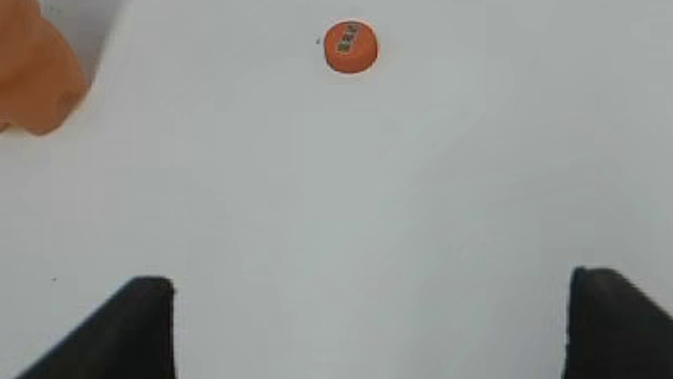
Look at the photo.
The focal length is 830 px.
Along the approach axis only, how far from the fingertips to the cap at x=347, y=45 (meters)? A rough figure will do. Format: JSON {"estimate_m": 0.33}
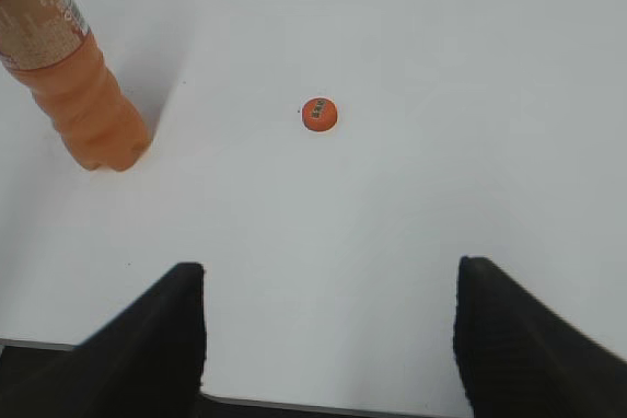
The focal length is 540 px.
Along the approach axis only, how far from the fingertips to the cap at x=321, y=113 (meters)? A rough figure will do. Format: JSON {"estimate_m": 0.33}
